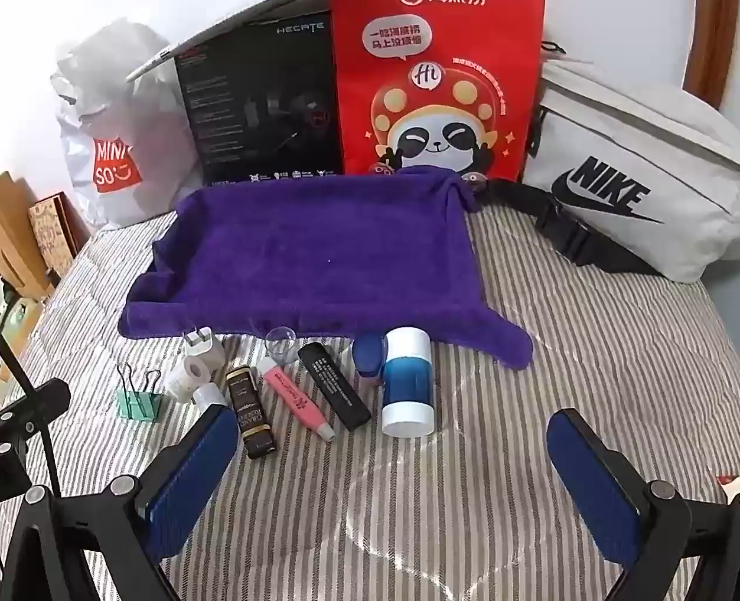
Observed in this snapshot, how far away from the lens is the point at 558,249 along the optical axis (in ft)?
1.20

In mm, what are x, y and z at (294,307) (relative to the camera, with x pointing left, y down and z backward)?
(60, 6, -285)

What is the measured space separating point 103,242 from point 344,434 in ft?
1.60

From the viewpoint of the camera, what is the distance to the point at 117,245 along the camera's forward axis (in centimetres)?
44.3

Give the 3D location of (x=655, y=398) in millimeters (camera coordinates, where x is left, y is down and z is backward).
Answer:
(-246, 86, -235)

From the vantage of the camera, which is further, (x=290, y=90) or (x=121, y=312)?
(x=290, y=90)

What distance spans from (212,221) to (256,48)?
0.736ft

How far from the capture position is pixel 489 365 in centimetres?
27.9

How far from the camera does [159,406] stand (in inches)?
10.73

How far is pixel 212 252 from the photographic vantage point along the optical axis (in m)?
0.40

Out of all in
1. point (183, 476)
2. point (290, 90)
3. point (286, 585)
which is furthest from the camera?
point (290, 90)

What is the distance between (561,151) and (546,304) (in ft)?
0.64

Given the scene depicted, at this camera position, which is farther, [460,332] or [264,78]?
[264,78]

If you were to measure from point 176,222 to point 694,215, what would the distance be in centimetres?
58.9

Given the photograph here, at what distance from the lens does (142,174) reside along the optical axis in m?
0.40

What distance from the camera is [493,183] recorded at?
41.5 centimetres

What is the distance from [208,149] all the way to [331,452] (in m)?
0.43

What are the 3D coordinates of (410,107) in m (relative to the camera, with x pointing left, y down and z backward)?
(-0.044, -0.220, -0.372)

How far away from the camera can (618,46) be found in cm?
35.2

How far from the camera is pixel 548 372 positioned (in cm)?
26.8

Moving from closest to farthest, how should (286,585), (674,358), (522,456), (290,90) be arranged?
(286,585)
(522,456)
(674,358)
(290,90)

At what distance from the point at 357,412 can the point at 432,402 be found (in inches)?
2.15

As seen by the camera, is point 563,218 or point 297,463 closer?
point 297,463
